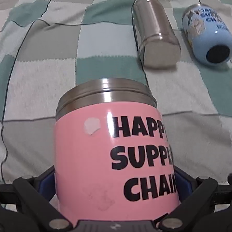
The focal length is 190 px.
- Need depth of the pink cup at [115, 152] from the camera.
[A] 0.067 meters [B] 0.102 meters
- [B] 0.102 meters
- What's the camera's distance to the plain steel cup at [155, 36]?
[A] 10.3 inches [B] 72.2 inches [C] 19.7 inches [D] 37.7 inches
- [A] 10.3 inches
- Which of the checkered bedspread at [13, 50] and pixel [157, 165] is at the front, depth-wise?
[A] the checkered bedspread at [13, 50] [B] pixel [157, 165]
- [B] pixel [157, 165]
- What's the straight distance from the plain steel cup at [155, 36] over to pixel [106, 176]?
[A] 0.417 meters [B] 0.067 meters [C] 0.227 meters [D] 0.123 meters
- [C] 0.227 meters
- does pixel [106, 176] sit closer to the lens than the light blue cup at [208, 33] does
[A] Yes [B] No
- [A] Yes
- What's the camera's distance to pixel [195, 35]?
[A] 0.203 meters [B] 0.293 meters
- [B] 0.293 meters
